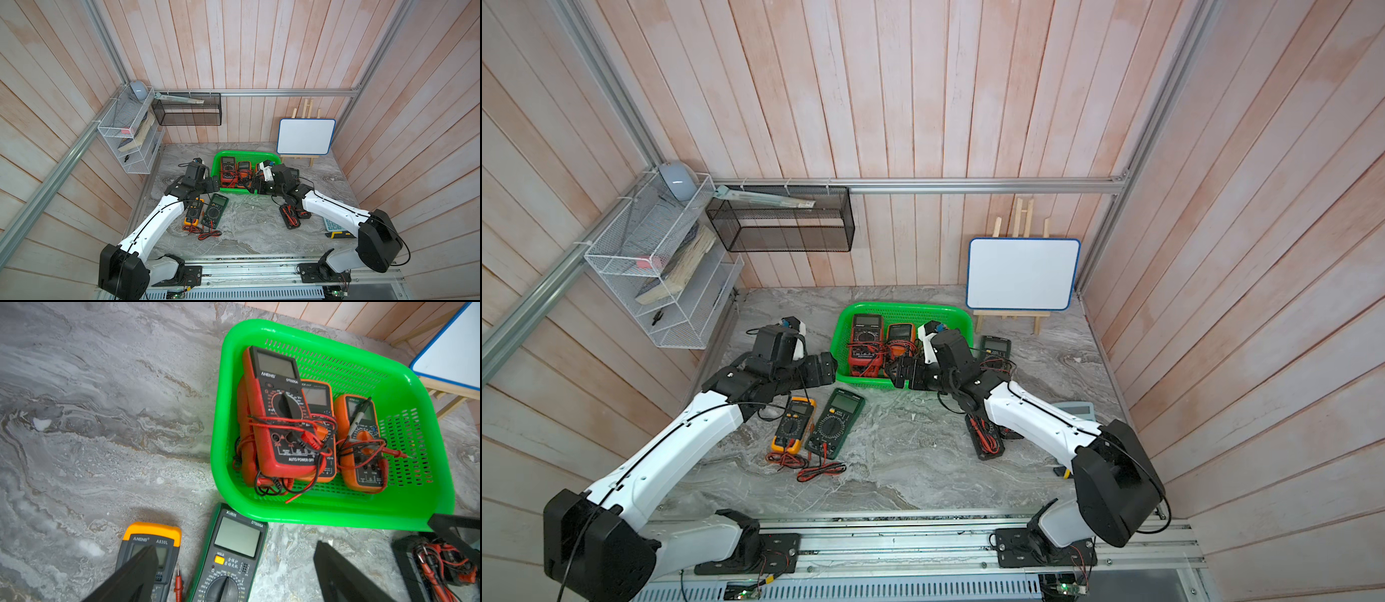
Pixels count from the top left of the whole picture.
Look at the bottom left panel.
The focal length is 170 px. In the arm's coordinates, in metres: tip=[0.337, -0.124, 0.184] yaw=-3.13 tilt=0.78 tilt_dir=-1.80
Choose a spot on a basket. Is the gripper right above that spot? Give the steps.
Basket: at (338, 514)
Spot straight below the gripper: (211, 525)
Offset right in the picture ≈ 0.144 m
Offset up in the picture ≈ 0.014 m
Picture right, in the arm's axes = (cos(yaw), sin(yaw)) = (cos(-3.13), sin(-3.13)) = (-1.000, -0.012)
Picture up, in the arm's axes = (-sin(yaw), cos(yaw)) = (0.012, -1.000)
Move = offset right × picture right + offset up × picture up = 0.144 × (-1.000, -0.012) + 0.014 × (0.012, -1.000) = (-0.144, -0.016) m
Goal = tip + move = (0.337, -0.124) + (-0.144, -0.016) = (0.193, -0.140) m
Distance to move = √((-0.144)² + (-0.016)²) = 0.145 m
Lined up (within 0.02 m)? 0.145 ≥ 0.02, so no
